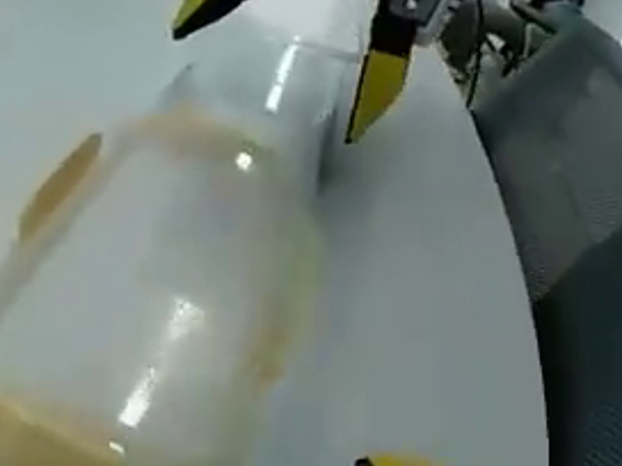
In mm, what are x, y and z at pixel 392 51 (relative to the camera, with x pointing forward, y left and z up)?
(232, -46, 89)

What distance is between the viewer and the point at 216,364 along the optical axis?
0.570ft

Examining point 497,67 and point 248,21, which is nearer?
point 248,21

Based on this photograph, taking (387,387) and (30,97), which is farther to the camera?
(30,97)

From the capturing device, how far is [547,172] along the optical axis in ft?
1.298

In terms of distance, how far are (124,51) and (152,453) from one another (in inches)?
11.14

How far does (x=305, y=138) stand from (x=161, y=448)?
0.219 m

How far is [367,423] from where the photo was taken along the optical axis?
184 mm

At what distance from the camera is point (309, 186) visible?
0.277 meters

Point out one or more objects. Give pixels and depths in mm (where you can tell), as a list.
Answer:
- clear plastic food container [136, 300]
- yellow latch [60, 183]: 164 mm

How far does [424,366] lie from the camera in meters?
0.218

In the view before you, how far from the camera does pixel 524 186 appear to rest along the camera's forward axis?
1.356 feet

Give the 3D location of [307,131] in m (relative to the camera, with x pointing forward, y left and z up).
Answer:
(0.320, 0.000, 0.067)

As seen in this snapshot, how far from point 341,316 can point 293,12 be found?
16.13 inches

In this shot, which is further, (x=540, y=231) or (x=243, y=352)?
(x=540, y=231)

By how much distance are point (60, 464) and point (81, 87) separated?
0.231 m

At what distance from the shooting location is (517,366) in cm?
24.7

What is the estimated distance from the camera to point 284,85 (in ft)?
1.176
